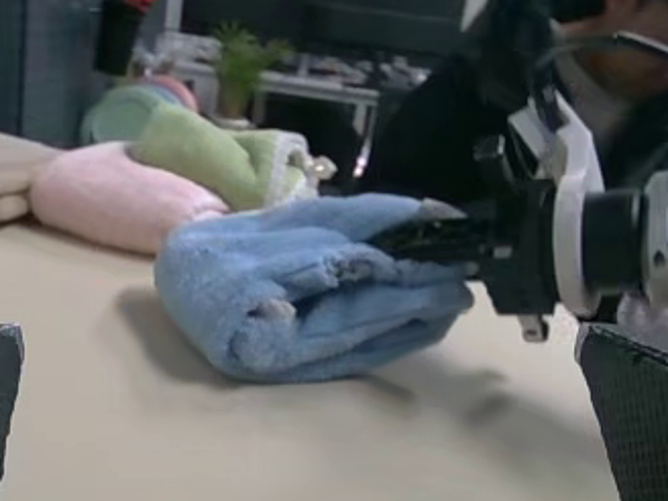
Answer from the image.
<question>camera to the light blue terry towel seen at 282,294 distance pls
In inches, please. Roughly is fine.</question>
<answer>15 inches</answer>
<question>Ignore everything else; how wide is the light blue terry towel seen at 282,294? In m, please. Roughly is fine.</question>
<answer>0.13 metres</answer>
